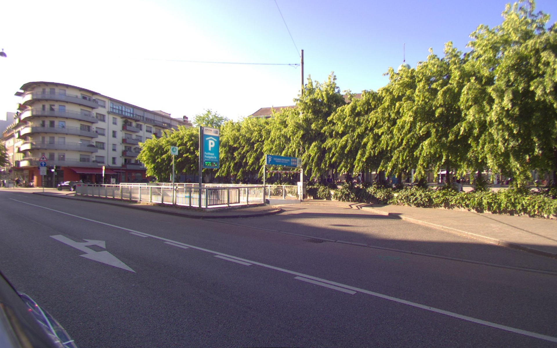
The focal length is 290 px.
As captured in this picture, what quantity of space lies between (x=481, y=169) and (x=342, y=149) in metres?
7.16

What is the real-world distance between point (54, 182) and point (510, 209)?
58.6 meters

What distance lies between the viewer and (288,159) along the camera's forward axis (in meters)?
18.2

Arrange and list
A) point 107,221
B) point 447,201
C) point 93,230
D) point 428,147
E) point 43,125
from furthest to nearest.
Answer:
point 43,125 > point 447,201 > point 428,147 > point 107,221 > point 93,230

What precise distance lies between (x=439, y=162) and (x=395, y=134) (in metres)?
2.52

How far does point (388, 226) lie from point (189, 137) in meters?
27.7

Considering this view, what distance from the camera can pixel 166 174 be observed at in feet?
111

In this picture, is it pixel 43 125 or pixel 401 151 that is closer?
pixel 401 151

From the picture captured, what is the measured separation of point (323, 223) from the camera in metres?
10.6

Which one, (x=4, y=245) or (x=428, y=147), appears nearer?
(x=4, y=245)

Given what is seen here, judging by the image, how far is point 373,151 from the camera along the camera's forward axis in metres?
15.7

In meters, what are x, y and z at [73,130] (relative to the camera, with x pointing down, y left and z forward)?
(-7.65, 37.09, 53.50)

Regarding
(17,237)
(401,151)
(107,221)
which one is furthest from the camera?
(401,151)

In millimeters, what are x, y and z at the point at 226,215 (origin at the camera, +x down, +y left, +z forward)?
(1736, 2037, 12286)

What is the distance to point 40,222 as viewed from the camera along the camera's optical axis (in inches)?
400

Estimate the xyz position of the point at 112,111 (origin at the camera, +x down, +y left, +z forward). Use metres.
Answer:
(-12.89, 34.51, 61.97)

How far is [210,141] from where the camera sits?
47.5 feet

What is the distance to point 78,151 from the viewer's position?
53.0m

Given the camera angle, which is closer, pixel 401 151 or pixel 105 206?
pixel 401 151

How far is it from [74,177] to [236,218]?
54.8m

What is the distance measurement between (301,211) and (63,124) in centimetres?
5655

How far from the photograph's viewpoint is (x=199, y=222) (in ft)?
35.8

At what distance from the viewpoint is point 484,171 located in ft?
39.3
